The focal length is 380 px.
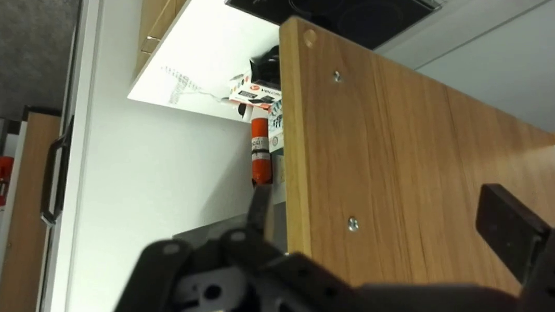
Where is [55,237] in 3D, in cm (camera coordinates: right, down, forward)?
(-78.8, 29.2, 141.4)

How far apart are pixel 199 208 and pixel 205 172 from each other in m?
0.146

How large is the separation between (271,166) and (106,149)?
0.630 metres

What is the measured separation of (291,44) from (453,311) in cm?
18.8

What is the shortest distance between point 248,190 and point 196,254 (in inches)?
60.90

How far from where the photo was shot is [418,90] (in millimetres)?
307

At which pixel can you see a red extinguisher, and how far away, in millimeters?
[260,150], 1463 millimeters

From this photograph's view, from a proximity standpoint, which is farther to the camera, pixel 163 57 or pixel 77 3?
pixel 77 3

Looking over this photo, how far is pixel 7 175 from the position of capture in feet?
11.462

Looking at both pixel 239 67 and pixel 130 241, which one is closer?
pixel 239 67

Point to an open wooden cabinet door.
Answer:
(433,160)

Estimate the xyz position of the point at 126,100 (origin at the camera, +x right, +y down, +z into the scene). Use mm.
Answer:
(-601, -222, 1561)

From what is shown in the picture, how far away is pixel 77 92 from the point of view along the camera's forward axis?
60.55 inches

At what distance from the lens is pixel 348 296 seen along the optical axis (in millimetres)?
83

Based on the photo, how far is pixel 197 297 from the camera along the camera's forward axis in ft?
0.376

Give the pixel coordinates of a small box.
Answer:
(250,90)

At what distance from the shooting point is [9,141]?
3629mm

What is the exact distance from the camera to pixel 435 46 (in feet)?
3.214

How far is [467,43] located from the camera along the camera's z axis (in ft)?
2.982

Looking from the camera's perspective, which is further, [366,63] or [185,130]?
[185,130]
